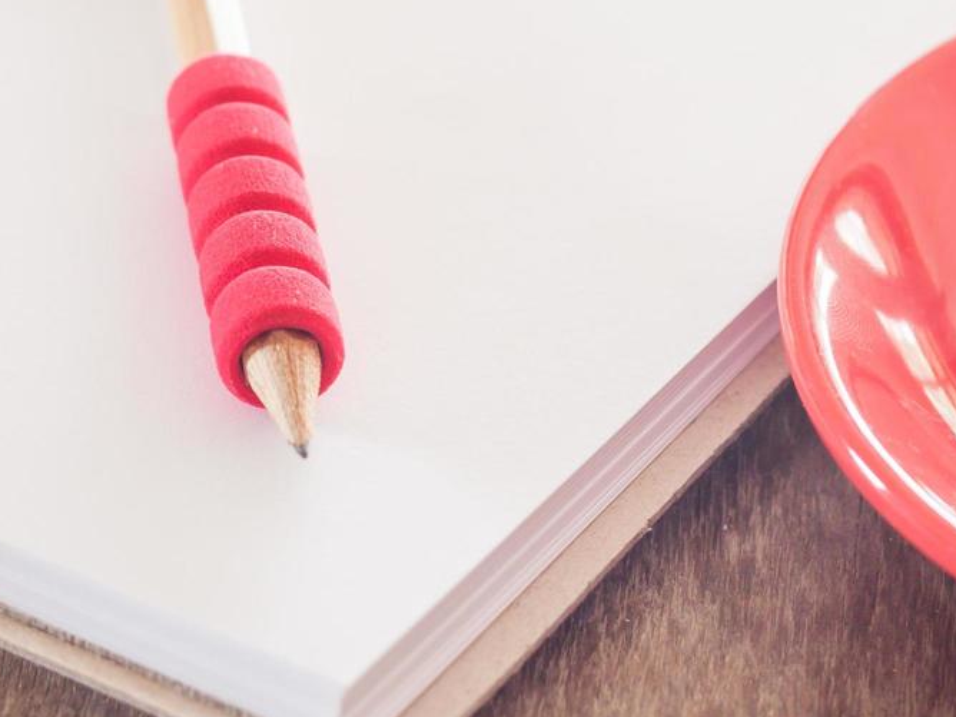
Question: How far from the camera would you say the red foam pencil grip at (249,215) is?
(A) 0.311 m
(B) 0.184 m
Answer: A

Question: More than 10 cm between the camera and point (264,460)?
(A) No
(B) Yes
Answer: B

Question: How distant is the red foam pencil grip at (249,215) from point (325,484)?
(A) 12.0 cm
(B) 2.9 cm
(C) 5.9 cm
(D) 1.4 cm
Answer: B

